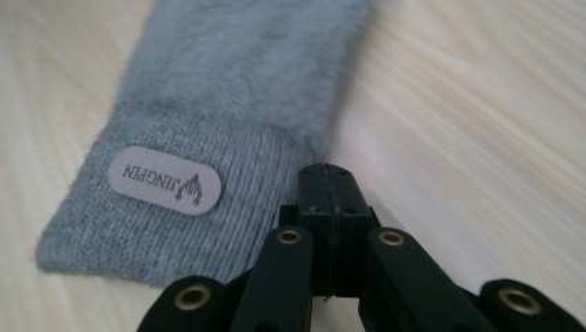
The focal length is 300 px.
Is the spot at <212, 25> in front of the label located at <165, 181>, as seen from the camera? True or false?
False.
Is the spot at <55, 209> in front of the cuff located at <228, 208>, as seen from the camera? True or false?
False.
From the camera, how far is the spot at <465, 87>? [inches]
5.4 in.
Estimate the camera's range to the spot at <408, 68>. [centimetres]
14.2 cm.
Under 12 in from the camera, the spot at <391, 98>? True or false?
True.
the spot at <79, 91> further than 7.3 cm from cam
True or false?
True.
